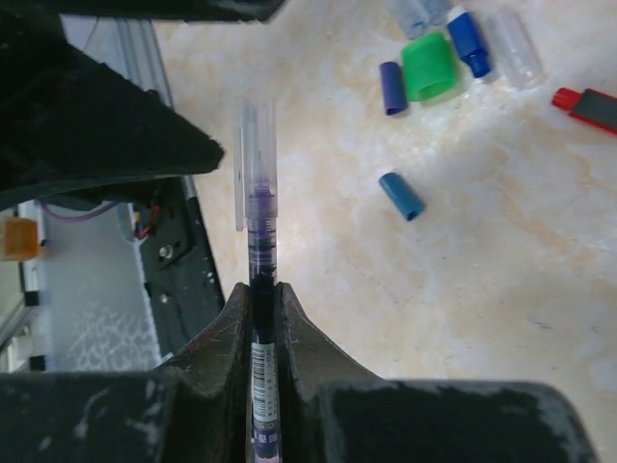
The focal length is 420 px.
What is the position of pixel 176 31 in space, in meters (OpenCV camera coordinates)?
(-0.144, -0.218, 0.444)

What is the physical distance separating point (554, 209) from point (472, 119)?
63mm

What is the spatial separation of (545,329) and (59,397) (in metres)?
0.22

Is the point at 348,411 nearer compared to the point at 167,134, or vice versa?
the point at 348,411

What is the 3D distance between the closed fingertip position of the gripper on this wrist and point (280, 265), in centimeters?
17.9

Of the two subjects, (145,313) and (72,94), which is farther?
(145,313)

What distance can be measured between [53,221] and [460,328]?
2.240ft

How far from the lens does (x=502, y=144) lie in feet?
0.73

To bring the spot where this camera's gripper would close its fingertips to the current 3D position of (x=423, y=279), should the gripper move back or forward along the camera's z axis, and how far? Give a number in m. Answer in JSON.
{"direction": "forward", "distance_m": 0.099}

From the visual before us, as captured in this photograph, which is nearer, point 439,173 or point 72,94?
point 72,94

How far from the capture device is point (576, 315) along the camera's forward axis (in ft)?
0.65

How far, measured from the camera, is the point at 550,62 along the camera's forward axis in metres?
0.21

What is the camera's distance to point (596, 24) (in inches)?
7.74

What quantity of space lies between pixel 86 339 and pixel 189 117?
36.2 cm

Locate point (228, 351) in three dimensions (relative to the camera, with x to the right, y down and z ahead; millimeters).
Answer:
(-17, 25, 84)

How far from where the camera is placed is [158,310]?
434 millimetres

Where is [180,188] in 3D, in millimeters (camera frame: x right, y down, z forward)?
(-130, -43, 414)

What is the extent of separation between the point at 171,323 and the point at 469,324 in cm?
29.9

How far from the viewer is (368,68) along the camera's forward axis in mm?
277

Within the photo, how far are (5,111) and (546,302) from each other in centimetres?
24.9

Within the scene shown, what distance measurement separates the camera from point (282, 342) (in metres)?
0.09

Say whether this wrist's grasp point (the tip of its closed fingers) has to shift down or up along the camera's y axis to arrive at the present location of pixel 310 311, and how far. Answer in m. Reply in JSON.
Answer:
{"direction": "down", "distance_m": 0.036}

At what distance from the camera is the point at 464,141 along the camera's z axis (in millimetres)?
234

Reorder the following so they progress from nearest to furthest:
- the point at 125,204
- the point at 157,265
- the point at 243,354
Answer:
the point at 243,354
the point at 157,265
the point at 125,204

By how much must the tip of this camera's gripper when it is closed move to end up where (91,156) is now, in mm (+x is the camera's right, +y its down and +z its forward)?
(-70, -51, 8)

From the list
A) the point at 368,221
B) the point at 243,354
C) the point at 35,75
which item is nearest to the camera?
the point at 243,354

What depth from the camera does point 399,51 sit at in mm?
262
